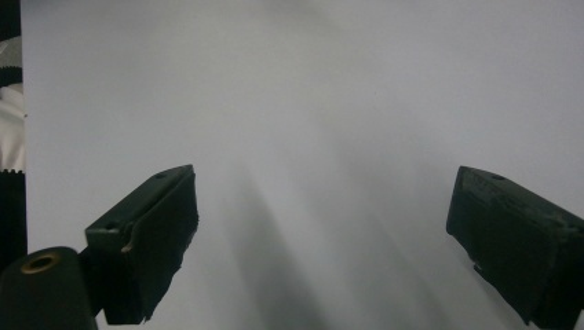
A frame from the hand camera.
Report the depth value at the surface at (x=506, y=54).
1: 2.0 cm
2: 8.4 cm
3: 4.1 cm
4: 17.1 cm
4
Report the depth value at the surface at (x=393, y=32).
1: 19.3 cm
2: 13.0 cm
1
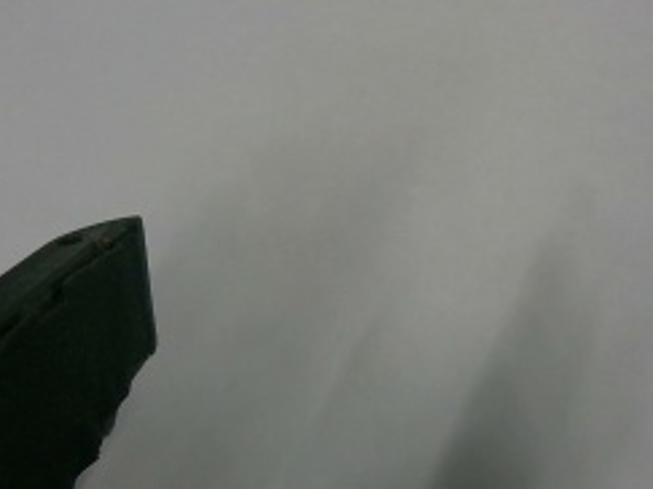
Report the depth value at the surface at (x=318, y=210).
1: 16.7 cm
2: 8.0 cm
1
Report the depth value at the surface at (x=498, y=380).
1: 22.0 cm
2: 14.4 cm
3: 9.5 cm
2
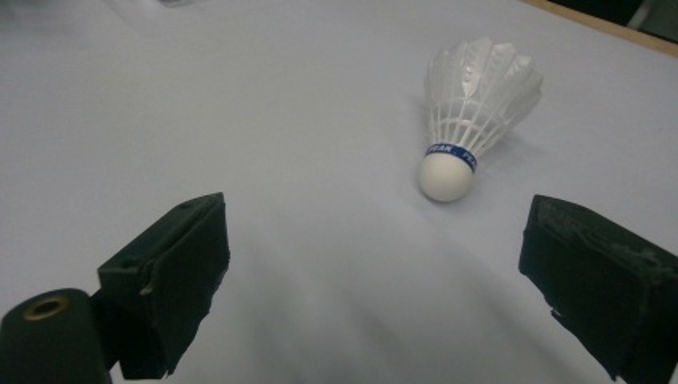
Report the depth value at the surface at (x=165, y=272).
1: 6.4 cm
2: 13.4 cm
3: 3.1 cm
1
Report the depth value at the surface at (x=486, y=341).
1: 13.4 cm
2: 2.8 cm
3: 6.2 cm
1
